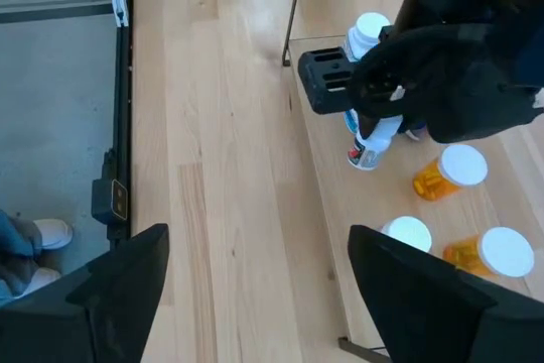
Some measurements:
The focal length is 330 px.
Q1. how much sideways and how much vertical for the gripper to target the white cap seen at (507,253)
No need to be exact.
A1. Right by 24 centimeters, then down by 11 centimeters.

Q2. Along the gripper's pointing direction, how far is the fingertip plane from the white cap seen at (507,253)? No need to be exact.
A2. Approximately 16 centimeters.

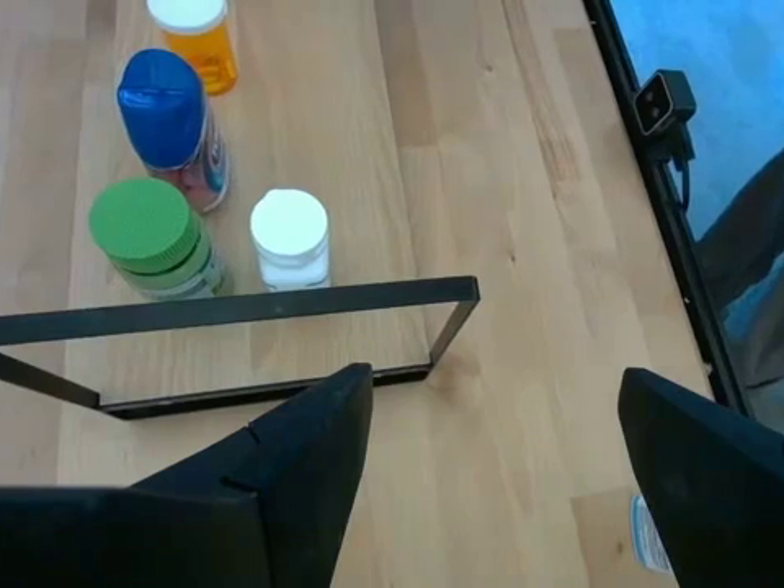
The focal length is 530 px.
Q3. how much sideways and how much vertical for the gripper to target the blue-capped bottle
No need to be exact.
A3. Left by 16 centimeters, then up by 6 centimeters.

Q4. Along the gripper's pointing direction, how far is the fingertip plane from the blue-capped bottle? No need to be exact.
A4. Approximately 20 centimeters.

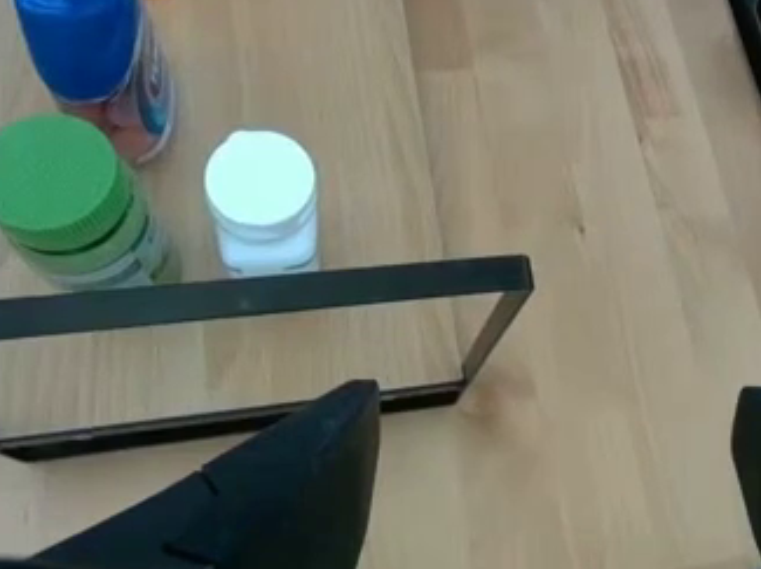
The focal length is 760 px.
Q5. how much sideways and how much vertical for the gripper to target the ribbed cap seen at (55,186)
No need to be exact.
A5. Left by 16 centimeters, then up by 0 centimeters.

Q6. Along the gripper's pointing direction, how far is the fingertip plane from the ribbed cap seen at (55,186)? No need to be exact.
A6. Approximately 15 centimeters.

